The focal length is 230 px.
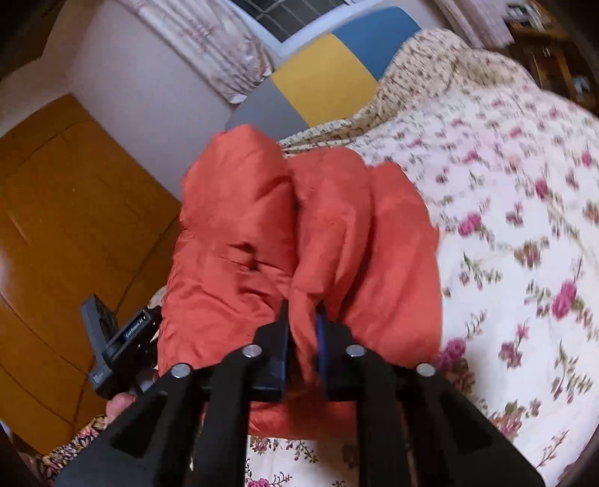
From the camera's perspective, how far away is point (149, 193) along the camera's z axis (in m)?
1.569

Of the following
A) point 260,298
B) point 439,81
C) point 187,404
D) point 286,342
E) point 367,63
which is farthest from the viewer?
point 367,63

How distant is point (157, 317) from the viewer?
20.9cm

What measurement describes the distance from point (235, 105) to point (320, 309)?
1477mm

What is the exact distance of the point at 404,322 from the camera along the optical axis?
14.5 cm

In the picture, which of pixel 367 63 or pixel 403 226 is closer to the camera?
pixel 403 226

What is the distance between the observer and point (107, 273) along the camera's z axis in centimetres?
111.0

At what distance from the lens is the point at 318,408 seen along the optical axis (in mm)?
112

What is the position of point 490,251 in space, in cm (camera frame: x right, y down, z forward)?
(16.2, 0.1, 14.3)

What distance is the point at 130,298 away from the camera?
1.188 metres

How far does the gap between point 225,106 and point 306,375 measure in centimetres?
153.2

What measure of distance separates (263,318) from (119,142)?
2240 millimetres

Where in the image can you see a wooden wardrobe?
(56, 225)

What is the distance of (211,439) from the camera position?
0.130 feet

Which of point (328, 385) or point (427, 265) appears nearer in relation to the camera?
point (328, 385)

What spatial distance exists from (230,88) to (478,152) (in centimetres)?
128.6

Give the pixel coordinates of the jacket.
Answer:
(300, 232)

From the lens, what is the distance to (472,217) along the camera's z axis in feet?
0.575

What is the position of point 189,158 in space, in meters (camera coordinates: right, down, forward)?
(-0.817, -0.695, 1.497)
